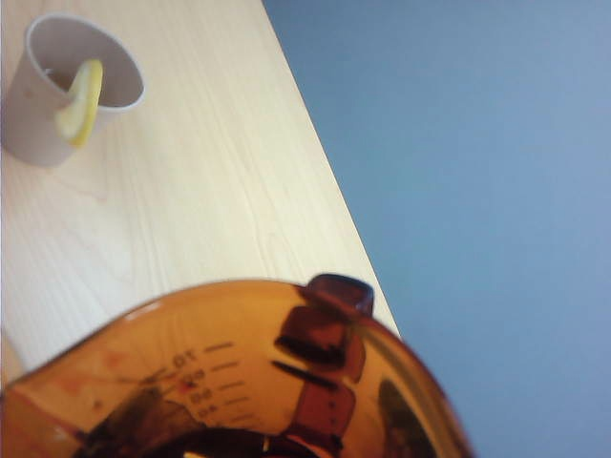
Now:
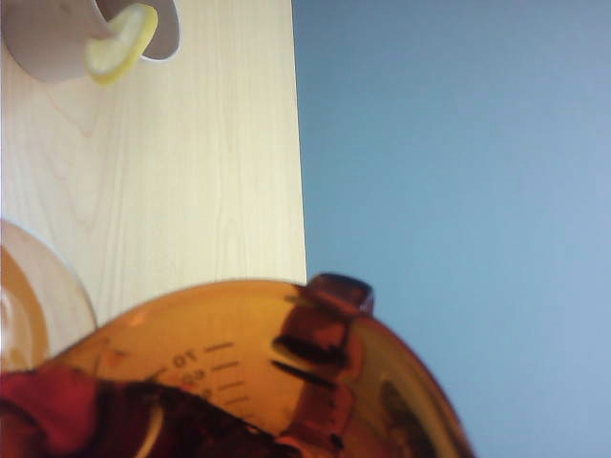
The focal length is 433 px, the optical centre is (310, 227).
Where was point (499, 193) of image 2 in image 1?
[537, 108]
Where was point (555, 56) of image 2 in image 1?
out of view
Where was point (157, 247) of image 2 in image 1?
[203, 282]
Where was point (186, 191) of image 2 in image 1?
[216, 221]
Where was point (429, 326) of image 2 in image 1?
[513, 273]
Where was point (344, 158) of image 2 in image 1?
[366, 137]
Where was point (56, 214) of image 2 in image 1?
[96, 279]
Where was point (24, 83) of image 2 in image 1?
[30, 174]
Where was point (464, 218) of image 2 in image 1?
[509, 148]
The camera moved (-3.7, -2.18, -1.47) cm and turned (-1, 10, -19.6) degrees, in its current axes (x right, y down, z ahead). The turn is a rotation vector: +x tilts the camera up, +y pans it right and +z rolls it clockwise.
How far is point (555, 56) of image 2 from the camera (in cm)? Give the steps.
In image 1: out of view, so can't triangulate
Depth by eye ≈ 54.1 cm
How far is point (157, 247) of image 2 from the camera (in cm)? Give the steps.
In image 1: (203, 282)
Lens distortion: small
Corrected for the turn = (203, 282) rotated by (1, -10, 19.6) degrees = (108, 223)
Parallax in x = 108 - 157 = -49 px
Pixels from centre = 108 - 310 = -202 px
Depth = (focal length × move right - pixels from centre × move ahead) / parallax = (433 × (-3.7) - (-202) × (-1.47)) / (-49) = (-1602.1 - 296.94) / (-49) = -1899.04 / (-49) = 38.8 cm
